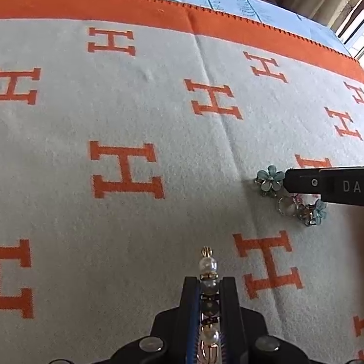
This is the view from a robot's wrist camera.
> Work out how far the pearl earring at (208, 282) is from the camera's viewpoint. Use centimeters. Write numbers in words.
Thirteen centimetres
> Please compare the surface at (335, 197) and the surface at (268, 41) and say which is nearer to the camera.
The surface at (335, 197)
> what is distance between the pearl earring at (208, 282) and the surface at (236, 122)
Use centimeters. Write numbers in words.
Seventeen centimetres
